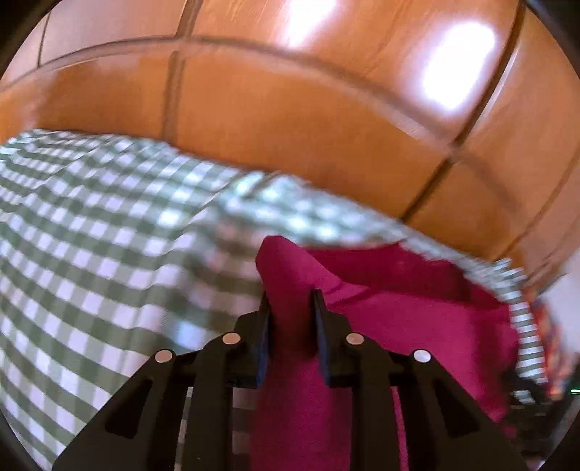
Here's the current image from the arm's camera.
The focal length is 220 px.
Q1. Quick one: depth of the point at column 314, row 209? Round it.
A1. 22 cm

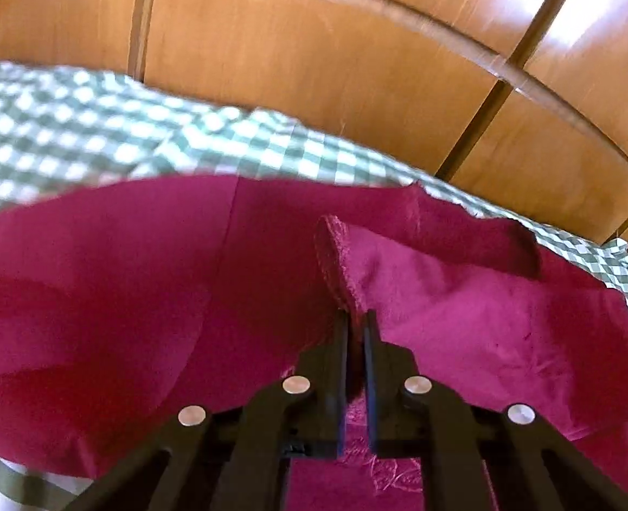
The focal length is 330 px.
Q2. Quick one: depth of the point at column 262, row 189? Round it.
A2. 20 cm

